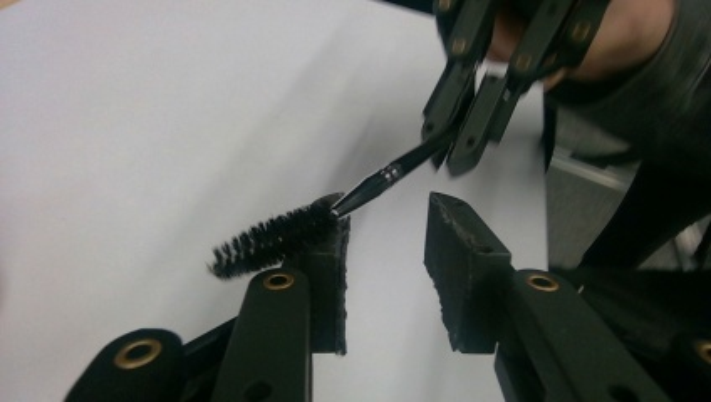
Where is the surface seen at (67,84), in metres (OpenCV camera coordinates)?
(-0.225, -0.092, 0.283)

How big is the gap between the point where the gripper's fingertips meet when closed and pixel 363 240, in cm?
13.0

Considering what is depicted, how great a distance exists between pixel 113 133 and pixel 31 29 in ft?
0.512

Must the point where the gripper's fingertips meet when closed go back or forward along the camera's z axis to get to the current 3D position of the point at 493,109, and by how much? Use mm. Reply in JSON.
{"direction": "forward", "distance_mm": 26}

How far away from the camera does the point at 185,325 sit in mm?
192

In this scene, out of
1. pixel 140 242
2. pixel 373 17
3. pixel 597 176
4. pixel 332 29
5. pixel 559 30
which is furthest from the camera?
pixel 597 176

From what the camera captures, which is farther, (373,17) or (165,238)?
(373,17)

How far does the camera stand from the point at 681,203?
0.356 meters

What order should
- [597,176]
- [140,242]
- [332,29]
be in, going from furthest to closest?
[597,176] > [332,29] > [140,242]

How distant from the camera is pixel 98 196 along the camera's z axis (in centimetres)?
22.9

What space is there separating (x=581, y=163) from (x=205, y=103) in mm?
1385

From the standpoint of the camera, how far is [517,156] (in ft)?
1.035

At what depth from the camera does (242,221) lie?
0.235m

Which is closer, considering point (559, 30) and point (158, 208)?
point (559, 30)

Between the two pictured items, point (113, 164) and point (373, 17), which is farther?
point (373, 17)

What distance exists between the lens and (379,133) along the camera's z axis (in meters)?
0.306

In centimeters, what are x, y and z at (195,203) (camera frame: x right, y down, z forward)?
(-10.5, 0.1, 23.8)

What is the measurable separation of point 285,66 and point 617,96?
267 mm

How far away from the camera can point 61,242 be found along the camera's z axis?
0.682 feet

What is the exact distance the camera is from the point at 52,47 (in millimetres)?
305

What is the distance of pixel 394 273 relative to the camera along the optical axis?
231mm

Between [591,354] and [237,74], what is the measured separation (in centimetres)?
33.1

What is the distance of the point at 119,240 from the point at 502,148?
29.6cm

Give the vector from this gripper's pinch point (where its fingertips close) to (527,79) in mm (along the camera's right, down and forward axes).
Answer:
(57, -55, 27)

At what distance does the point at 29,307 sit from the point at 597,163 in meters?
1.567

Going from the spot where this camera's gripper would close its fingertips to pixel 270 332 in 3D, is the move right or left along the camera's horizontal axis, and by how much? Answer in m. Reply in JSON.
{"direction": "left", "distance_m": 0.024}

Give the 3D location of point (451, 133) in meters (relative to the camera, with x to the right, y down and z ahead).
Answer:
(0.039, -0.027, 0.146)
